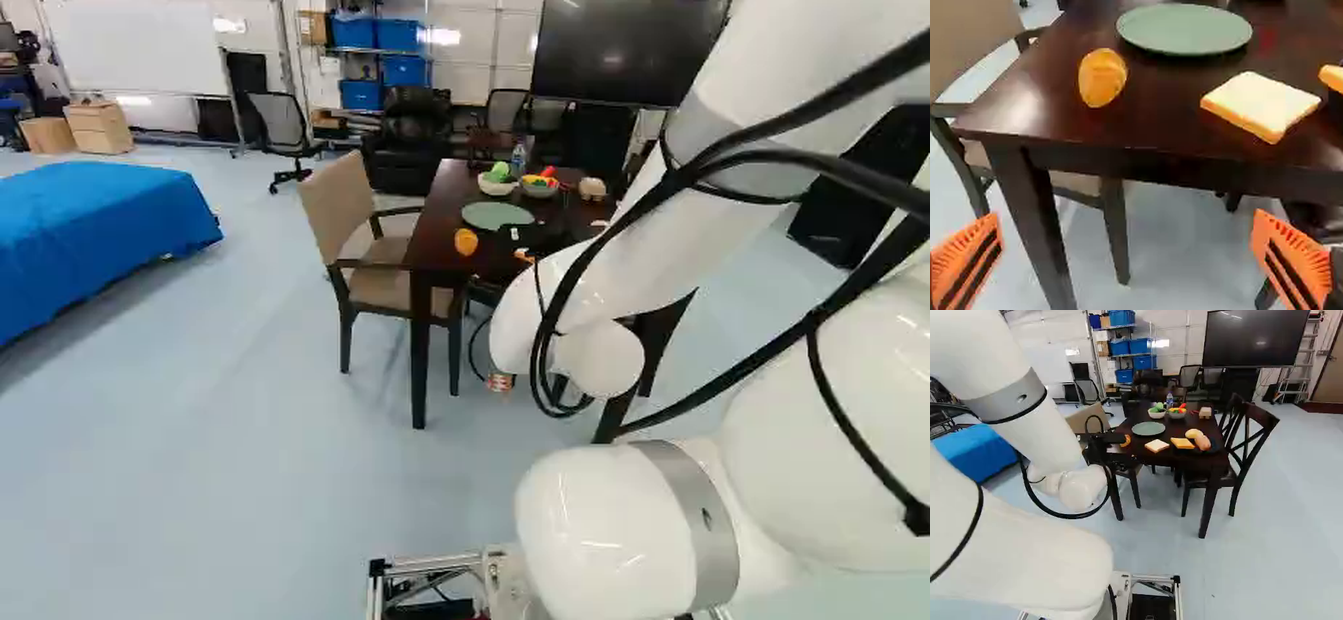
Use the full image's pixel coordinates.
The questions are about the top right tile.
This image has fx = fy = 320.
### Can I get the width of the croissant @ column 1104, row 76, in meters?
0.070m

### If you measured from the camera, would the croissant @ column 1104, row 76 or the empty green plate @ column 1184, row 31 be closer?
the croissant

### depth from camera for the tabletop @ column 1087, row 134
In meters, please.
0.382m

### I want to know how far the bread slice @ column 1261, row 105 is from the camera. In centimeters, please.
39.4cm

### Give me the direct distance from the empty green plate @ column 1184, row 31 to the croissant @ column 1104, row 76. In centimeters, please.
27.4cm

